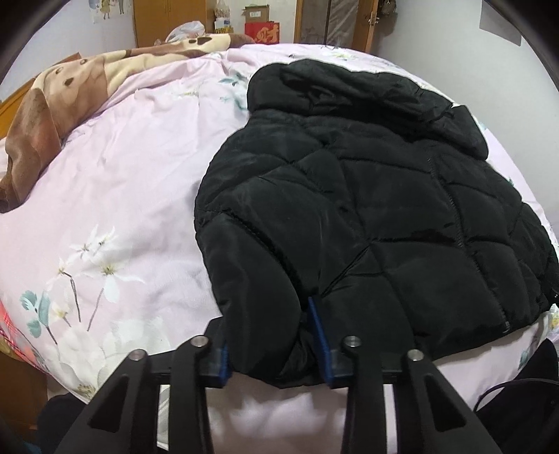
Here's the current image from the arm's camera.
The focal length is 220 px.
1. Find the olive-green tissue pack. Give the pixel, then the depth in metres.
No olive-green tissue pack in view, so I can't say.
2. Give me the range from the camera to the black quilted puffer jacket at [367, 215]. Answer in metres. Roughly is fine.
0.16 meters
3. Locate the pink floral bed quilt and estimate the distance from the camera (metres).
[122, 215], 0.18 meters
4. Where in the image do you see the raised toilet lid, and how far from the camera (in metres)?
I don't see the raised toilet lid anywhere in the frame.
